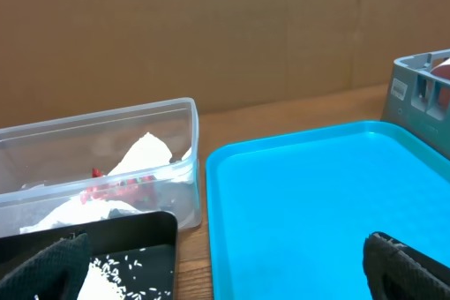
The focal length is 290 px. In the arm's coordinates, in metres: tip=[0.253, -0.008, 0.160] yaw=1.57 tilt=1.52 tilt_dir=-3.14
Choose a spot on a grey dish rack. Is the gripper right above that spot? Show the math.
Grey dish rack: pixel (448, 126)
Spot straight below the gripper: below the image
Offset right in the image ≈ 0.268 m
Offset up in the image ≈ 0.255 m
Image right, in the arm's axes = (cos(yaw), sin(yaw)) = (cos(1.57), sin(1.57)) = (0.001, 1.000)
Image up, in the arm's axes = (-sin(yaw), cos(yaw)) = (-1.000, 0.001)
Move = offset right × image right + offset up × image up = 0.268 × (0.001, 1.000) + 0.255 × (-1.000, 0.001) = (-0.255, 0.268) m
Target = tip + move = (0.253, -0.008) + (-0.255, 0.268) = (-0.002, 0.260) m
Length of the move = √((-0.255)² + 0.268²) = 0.370 m
Lined up (within 0.02 m)? 0.370 ≥ 0.02, so no
